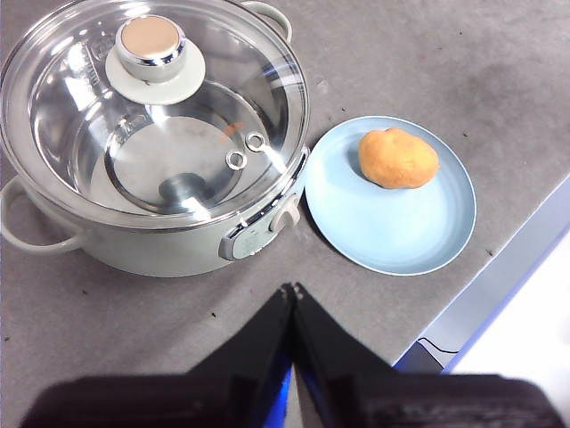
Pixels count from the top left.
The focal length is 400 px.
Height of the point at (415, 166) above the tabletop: 54 millimeters.
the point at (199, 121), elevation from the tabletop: 69 millimeters.
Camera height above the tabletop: 411 millimeters.
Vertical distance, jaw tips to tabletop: 280 millimeters.
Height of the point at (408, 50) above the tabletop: 0 millimeters.
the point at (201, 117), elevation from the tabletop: 71 millimeters.
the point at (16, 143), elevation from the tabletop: 137 millimeters.
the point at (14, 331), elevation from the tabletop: 0 millimeters.
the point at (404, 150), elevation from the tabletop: 60 millimeters.
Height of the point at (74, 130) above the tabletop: 85 millimeters.
